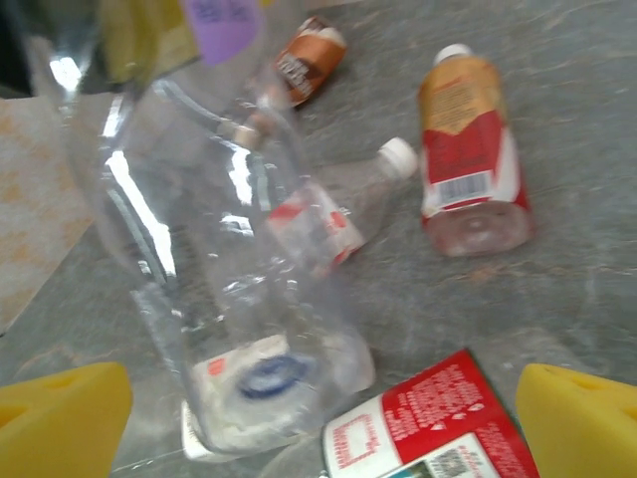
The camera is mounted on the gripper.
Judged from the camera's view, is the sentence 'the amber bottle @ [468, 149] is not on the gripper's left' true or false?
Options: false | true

true

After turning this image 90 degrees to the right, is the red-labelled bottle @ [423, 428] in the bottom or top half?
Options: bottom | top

bottom

